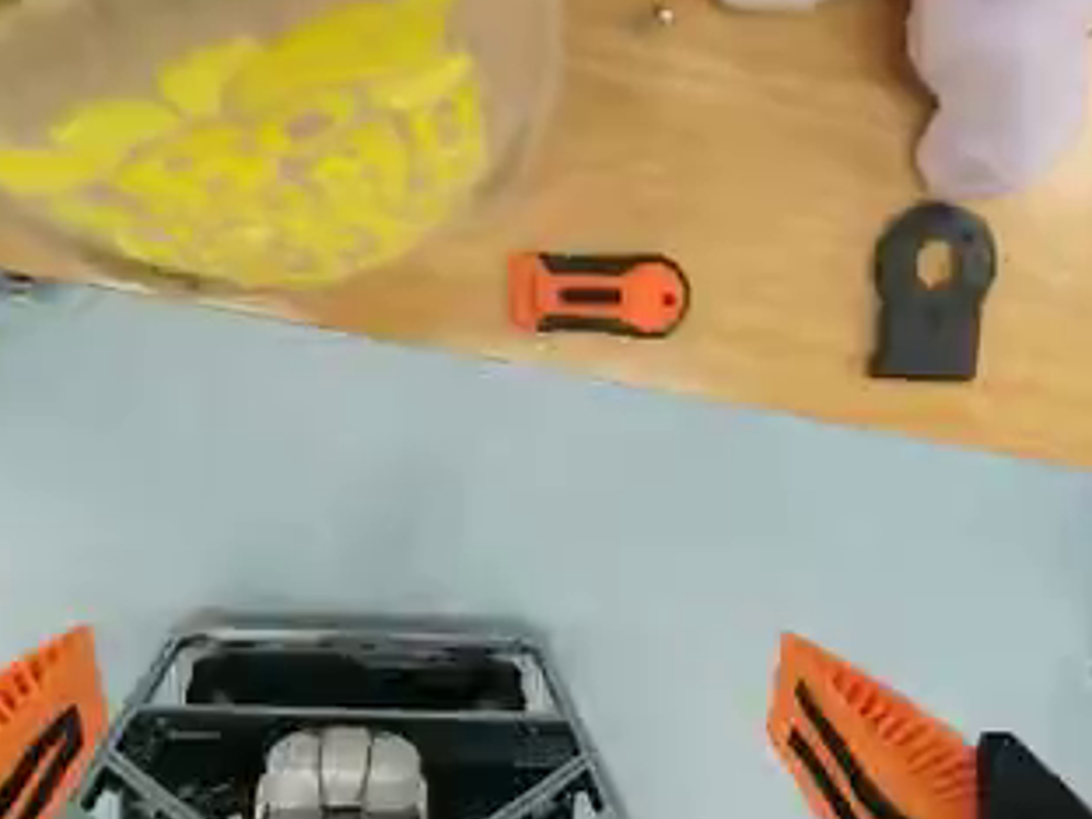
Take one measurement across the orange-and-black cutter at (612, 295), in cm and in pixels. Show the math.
Real size ≈ 10.6 cm
Edges: (509, 295), (687, 295)
Apparent size = 687 - 509 = 178 px
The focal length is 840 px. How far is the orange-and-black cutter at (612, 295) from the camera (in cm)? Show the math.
Depth = focal length · real size / apparent size = 840 · 10.6 / 178 = 50.0 cm
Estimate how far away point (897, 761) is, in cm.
13.3
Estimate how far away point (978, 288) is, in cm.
50.8
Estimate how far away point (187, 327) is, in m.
1.18
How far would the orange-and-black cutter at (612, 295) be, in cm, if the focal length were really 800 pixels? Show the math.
Depth = focal length · real size / apparent size = 800 · 10.6 / 178 = 47.6 cm
